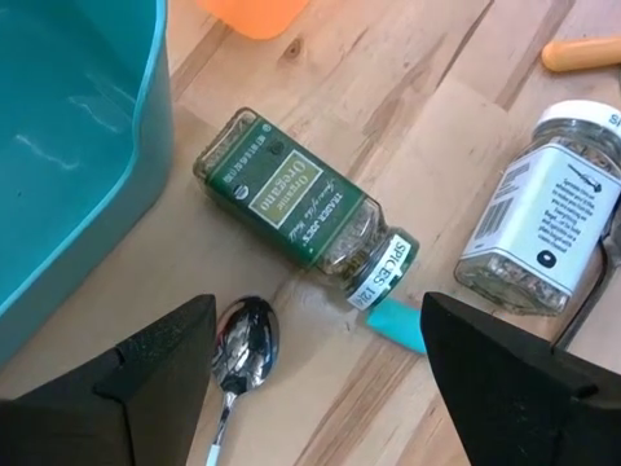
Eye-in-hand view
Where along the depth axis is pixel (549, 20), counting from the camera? 27.8 cm
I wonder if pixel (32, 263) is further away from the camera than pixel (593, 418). Yes
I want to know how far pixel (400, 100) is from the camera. 25.4 cm
